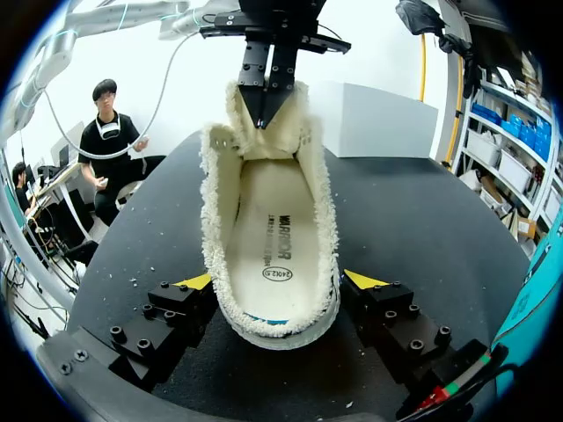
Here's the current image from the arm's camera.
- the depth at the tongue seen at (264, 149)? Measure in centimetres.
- about 15.5 cm
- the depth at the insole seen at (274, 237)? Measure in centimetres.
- about 12.2 cm
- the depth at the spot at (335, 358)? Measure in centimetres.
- about 8.4 cm
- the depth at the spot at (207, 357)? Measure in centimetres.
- about 8.3 cm
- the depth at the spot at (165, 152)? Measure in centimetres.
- about 126.4 cm
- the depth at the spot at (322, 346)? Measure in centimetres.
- about 9.2 cm
